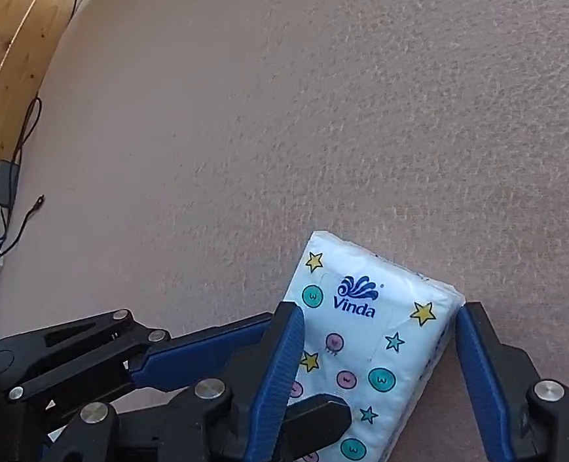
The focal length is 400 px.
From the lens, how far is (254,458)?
0.07m

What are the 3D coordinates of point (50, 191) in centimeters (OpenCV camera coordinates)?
(-26.9, -3.9, 40.2)

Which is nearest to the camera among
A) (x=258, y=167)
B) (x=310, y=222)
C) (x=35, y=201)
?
(x=310, y=222)

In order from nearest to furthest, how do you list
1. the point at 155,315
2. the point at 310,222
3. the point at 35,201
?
the point at 310,222, the point at 155,315, the point at 35,201

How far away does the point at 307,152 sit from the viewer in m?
0.18

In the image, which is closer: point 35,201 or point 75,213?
point 75,213

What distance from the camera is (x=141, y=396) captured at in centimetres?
22.6

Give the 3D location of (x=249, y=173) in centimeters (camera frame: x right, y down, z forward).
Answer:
(-1.8, -2.8, 19.8)

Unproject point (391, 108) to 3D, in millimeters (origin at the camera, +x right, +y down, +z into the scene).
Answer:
(42, -50, 154)

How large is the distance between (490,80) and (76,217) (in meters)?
0.34

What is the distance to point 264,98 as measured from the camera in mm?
203

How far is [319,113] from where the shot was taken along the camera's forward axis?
0.582ft

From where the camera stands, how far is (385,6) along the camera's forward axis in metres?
0.17

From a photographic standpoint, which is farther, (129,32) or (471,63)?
(129,32)

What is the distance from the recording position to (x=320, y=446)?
10.8cm

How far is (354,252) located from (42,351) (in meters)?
0.13

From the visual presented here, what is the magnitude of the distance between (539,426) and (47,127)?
591 millimetres

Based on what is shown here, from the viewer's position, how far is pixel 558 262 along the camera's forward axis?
10.5 centimetres

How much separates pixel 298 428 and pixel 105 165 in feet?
0.91

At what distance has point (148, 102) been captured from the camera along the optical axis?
0.940ft

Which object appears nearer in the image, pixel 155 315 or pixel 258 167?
pixel 258 167

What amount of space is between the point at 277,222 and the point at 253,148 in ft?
0.14

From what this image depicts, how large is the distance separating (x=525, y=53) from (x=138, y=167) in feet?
0.81
